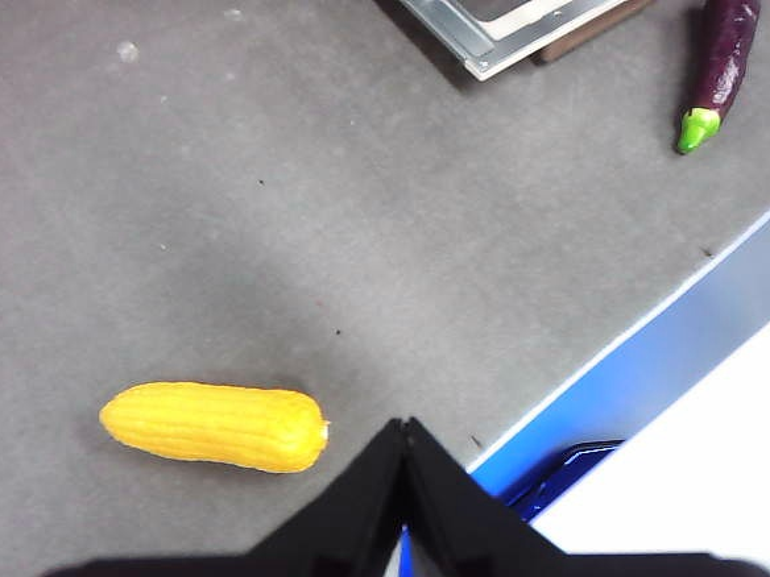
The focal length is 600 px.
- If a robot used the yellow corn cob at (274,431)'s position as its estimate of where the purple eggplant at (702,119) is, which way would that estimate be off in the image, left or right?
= left
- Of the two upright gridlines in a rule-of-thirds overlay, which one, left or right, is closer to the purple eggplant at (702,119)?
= right
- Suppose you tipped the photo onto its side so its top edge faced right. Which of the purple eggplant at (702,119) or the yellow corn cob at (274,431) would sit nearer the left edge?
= the yellow corn cob
